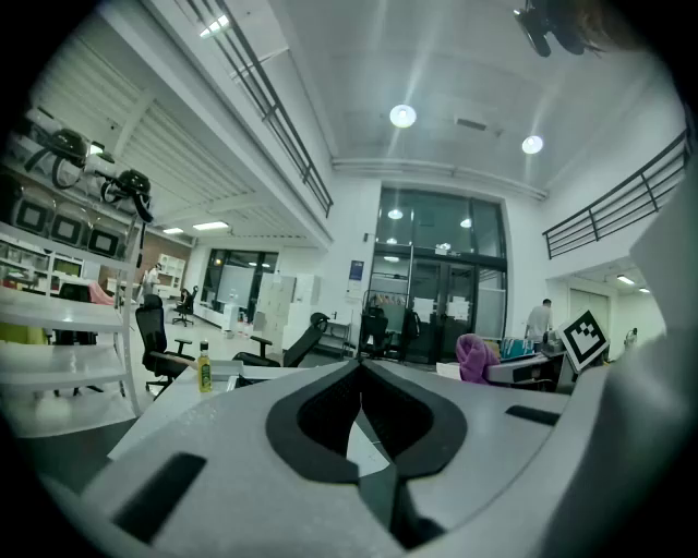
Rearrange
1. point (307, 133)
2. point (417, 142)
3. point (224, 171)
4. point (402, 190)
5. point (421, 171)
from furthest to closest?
point (402, 190)
point (421, 171)
point (417, 142)
point (307, 133)
point (224, 171)

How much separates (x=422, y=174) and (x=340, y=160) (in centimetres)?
220.8

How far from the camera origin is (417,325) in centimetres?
318.7

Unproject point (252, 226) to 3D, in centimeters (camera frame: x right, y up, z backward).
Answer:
(-253.3, 131.7, -355.7)

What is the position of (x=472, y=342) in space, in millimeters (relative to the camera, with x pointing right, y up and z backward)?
(205, -111, -245)

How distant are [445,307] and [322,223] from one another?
128.09 inches

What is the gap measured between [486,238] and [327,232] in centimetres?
410.3

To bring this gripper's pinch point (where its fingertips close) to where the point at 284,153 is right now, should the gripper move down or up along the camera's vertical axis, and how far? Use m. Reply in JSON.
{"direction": "up", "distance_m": 1.786}

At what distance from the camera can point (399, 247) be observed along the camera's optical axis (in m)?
3.848

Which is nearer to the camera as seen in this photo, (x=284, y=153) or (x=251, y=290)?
(x=284, y=153)

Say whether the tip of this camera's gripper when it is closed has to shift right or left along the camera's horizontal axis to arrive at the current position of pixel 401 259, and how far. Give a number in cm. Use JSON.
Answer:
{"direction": "right", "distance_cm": 107.3}

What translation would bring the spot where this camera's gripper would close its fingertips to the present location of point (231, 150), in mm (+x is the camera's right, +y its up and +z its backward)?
(-1163, 1256, -974)

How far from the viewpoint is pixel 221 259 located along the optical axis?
15.022 feet

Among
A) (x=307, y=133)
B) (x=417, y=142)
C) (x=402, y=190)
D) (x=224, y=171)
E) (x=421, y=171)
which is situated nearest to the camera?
(x=224, y=171)

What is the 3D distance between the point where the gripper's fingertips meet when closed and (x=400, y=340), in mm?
3639

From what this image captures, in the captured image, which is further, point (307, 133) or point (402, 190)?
point (402, 190)

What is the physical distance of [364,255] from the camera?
374.4 cm

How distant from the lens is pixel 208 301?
4.367 m

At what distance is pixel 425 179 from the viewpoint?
3819 mm

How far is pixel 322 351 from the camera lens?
3409 millimetres

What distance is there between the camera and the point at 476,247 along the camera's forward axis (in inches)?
143.57

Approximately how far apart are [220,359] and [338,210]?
415.2cm

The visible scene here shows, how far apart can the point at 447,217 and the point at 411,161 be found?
5.589 ft

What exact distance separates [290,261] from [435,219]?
388.5cm

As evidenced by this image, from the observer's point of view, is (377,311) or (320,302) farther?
(320,302)

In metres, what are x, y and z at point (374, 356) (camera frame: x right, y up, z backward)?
(0.381, -1.583, -3.184)

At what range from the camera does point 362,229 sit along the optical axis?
387.9 cm
